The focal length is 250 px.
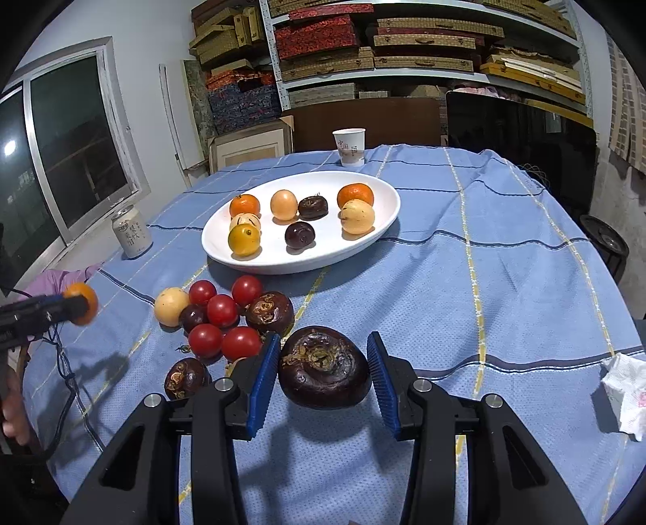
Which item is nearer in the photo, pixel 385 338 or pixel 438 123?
pixel 385 338

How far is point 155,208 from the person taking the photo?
49.13 inches

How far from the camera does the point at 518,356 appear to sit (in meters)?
0.14

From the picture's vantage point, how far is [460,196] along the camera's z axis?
1.023ft

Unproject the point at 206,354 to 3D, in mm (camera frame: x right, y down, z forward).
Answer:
(-95, 64, 178)

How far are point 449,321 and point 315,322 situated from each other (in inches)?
4.39

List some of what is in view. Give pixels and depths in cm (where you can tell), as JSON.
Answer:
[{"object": "paper cup", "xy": [349, 148], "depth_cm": 49.4}, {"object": "crumpled tissue", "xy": [628, 394]}, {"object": "pale round fruit", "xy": [172, 306], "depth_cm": 21.0}, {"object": "dark brown fruit", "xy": [324, 368], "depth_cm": 10.9}]

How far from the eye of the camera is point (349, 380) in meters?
0.11

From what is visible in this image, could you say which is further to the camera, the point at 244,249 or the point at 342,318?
the point at 244,249

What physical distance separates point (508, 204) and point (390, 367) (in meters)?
0.37

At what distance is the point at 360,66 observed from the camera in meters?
0.96

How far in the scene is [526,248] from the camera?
0.22 metres

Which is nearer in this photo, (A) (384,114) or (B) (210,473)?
(B) (210,473)

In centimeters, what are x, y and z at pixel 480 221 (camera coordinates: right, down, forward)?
(20.5, -7.1, 27.7)

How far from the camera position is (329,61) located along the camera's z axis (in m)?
0.98

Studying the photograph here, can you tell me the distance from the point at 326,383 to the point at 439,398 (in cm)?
5.3

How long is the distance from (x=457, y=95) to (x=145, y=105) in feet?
5.71

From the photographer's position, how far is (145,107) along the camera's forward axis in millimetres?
943
